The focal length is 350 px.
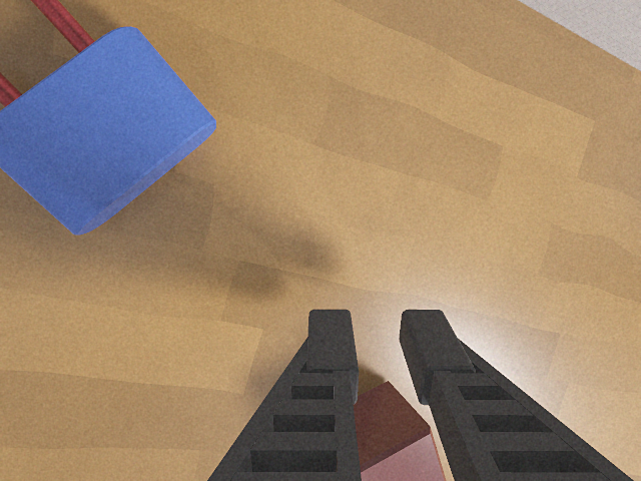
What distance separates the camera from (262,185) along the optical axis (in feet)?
0.328

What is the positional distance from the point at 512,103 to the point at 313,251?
85 millimetres

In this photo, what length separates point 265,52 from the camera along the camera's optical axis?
0.096 m

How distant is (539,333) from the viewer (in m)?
0.136

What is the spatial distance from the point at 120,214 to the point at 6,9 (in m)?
0.051

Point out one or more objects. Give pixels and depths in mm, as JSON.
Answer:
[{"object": "plug", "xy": [98, 124], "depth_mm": 71}, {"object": "cube", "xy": [394, 439], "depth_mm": 95}]

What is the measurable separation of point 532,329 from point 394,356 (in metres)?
0.059

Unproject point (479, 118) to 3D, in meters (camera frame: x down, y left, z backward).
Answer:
(-0.041, -0.053, -0.117)

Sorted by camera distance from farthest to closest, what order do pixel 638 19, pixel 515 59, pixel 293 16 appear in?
pixel 638 19 > pixel 515 59 > pixel 293 16

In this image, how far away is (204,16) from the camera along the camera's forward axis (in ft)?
0.297

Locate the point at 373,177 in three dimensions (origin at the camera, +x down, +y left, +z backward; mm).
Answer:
(-19, -16, -109)

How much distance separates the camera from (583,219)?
13.5 centimetres

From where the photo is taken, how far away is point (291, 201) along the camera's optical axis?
103 mm

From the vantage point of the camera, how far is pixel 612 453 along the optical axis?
157 mm

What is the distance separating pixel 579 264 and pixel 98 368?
0.169 m

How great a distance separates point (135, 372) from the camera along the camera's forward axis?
0.097m

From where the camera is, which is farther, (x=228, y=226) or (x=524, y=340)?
(x=524, y=340)

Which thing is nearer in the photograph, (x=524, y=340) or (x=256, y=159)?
(x=256, y=159)
